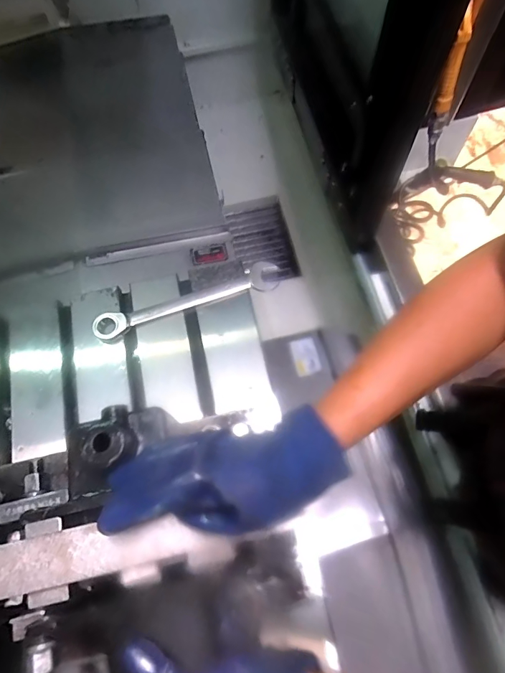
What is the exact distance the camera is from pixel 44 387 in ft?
2.218

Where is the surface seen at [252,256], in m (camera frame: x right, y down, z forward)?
(-0.001, -0.318, 1.666)

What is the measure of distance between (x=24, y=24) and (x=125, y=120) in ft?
1.088

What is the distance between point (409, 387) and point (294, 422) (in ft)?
0.320

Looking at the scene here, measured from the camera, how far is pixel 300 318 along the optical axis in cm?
133.4

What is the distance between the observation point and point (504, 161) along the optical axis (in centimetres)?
195.1

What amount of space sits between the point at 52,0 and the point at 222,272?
3.311 ft

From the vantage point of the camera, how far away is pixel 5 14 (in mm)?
1136

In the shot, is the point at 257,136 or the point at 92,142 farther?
the point at 257,136

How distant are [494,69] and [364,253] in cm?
37.2

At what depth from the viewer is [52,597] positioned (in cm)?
32.6

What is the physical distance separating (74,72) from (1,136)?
0.282 meters

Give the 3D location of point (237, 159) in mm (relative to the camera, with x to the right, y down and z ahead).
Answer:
(-57, -684, 1623)

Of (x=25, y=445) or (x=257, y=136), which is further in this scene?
(x=257, y=136)

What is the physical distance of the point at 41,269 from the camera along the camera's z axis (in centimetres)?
84.5

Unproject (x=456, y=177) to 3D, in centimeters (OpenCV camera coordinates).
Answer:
(39.7, -30.9, 81.7)

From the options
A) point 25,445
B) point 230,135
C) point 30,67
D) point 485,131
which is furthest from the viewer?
point 485,131

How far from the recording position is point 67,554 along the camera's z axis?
33.7cm

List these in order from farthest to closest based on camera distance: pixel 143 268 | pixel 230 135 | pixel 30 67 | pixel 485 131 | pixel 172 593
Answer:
pixel 485 131
pixel 230 135
pixel 30 67
pixel 143 268
pixel 172 593

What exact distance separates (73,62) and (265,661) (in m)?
1.444

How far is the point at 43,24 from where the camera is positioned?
3.753ft

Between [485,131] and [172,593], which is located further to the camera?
[485,131]

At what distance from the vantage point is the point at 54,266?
33.42 inches
